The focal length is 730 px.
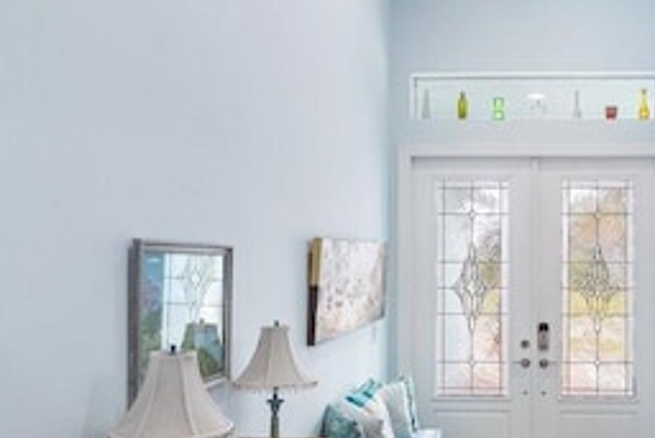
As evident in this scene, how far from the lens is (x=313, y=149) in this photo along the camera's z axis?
3.56 meters

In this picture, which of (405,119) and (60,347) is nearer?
(60,347)

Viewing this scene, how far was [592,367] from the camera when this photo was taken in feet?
15.7

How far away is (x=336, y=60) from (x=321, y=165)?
63 centimetres

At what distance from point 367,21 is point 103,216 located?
301 centimetres

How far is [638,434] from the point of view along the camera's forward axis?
183 inches

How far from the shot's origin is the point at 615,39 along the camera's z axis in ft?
15.9

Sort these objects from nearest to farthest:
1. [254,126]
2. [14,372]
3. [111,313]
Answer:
[14,372]
[111,313]
[254,126]

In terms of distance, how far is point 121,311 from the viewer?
6.61ft

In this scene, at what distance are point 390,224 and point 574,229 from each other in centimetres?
130

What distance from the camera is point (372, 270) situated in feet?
14.5

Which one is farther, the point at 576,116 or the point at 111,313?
the point at 576,116

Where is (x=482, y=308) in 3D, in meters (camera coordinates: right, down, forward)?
(1.10, 0.64, 5.04)

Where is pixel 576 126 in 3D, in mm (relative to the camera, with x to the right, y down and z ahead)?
(1741, -654, 4861)

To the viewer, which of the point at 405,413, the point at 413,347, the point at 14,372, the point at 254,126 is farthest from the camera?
the point at 413,347

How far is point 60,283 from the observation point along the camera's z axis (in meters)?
1.79

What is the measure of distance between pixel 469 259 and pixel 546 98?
4.20 ft

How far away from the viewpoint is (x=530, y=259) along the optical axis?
194 inches

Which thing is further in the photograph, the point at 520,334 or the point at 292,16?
the point at 520,334

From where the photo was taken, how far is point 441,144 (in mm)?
5114

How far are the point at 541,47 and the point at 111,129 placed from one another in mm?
3729

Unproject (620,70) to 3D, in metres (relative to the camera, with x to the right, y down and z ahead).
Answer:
(2.05, -1.06, 4.82)

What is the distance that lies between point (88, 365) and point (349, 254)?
6.99 ft
